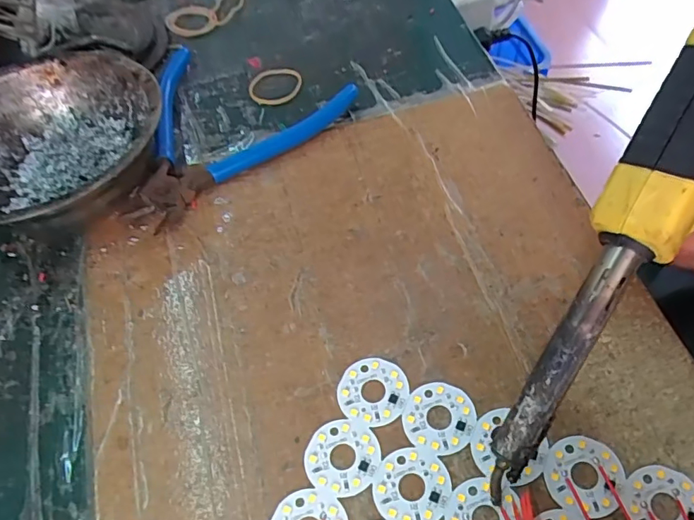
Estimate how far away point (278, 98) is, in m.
0.32
